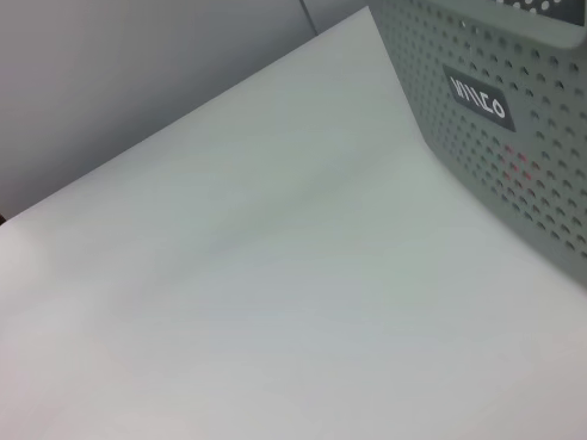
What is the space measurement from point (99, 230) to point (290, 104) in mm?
199

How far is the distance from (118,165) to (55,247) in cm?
11.6

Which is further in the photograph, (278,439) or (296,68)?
(296,68)

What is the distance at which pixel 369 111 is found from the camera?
56.9cm

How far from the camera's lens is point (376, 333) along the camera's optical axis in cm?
38.5

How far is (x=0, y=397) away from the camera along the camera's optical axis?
0.492 meters

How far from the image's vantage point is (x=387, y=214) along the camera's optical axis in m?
0.458

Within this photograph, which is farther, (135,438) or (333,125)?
(333,125)

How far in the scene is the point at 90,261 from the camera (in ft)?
1.909

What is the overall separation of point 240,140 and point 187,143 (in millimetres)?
68

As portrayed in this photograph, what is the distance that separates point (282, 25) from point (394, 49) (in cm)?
35.7

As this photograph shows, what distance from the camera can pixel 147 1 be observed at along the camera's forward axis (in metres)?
0.702

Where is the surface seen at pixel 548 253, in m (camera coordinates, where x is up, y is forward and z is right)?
(-0.016, 0.354, 0.124)

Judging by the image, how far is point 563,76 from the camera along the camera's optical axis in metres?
0.248

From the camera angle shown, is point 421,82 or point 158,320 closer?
point 421,82

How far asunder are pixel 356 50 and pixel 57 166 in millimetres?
333

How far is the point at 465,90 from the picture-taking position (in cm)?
33.4

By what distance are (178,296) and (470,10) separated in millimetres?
292

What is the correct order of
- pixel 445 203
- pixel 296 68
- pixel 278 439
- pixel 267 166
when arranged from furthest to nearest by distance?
pixel 296 68, pixel 267 166, pixel 445 203, pixel 278 439

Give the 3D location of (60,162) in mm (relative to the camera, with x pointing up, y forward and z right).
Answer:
(60, 755, -243)

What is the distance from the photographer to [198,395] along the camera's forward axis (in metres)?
0.409

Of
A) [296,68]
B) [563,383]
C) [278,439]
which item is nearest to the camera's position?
[563,383]

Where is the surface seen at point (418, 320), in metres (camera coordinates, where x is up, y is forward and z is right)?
(-0.052, 0.379, 0.065)
